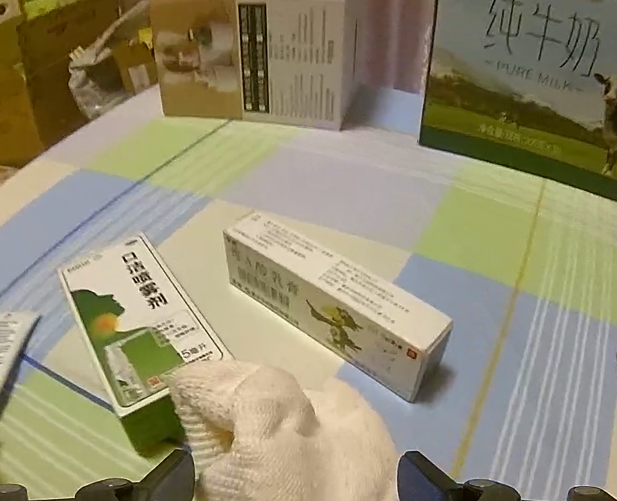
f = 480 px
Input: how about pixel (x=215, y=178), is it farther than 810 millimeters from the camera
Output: no
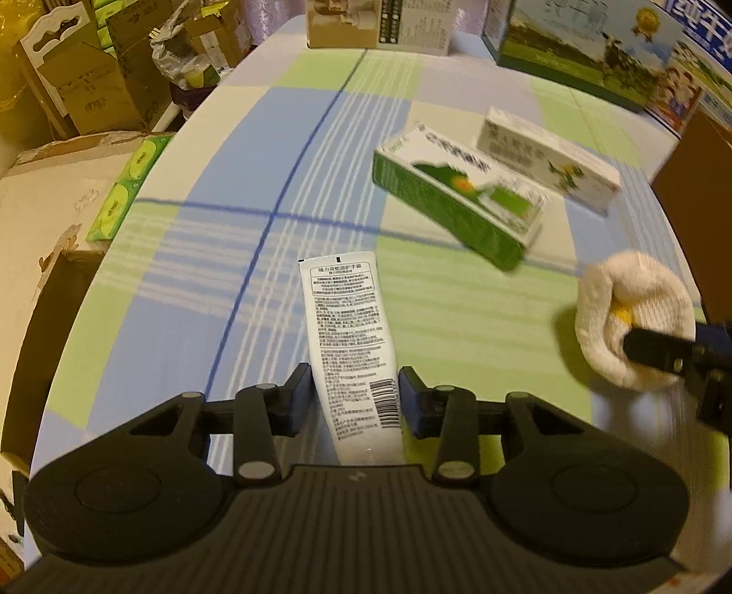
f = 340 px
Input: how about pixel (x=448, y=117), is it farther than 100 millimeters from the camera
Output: yes
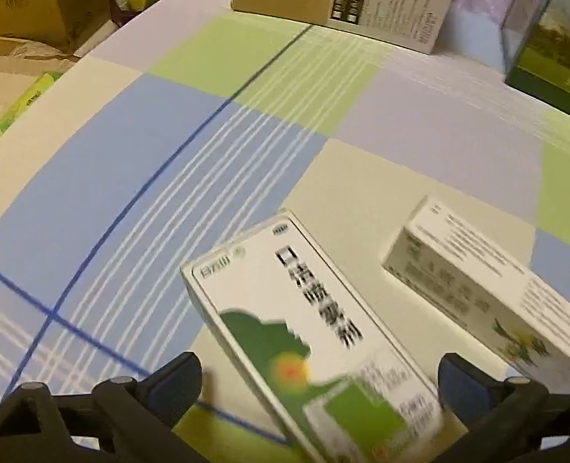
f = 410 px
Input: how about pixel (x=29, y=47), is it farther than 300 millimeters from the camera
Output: yes
